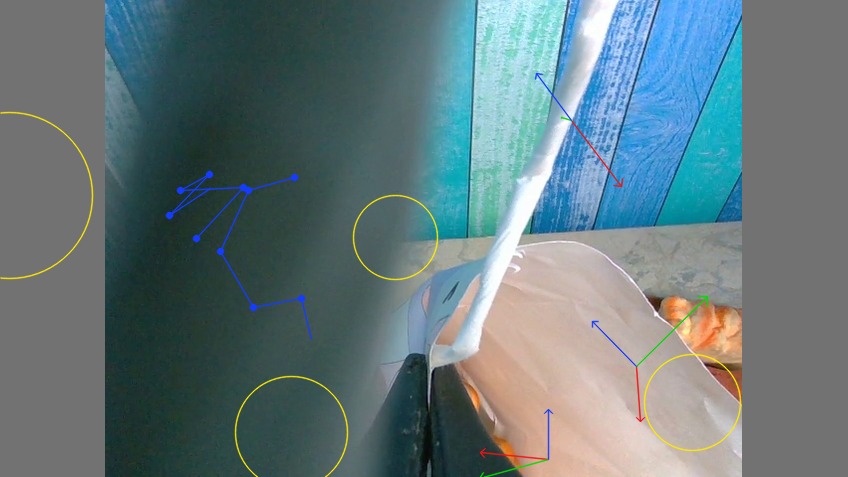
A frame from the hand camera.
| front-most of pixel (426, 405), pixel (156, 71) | Pixel (426, 405) |
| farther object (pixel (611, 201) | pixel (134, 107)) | Pixel (611, 201) |
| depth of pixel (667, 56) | 43.2 centimetres |
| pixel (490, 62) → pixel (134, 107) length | 40.4 centimetres |
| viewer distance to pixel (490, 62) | 42.9 centimetres |
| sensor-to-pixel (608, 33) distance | 41.4 centimetres |
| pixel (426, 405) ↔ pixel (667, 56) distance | 51.1 centimetres |
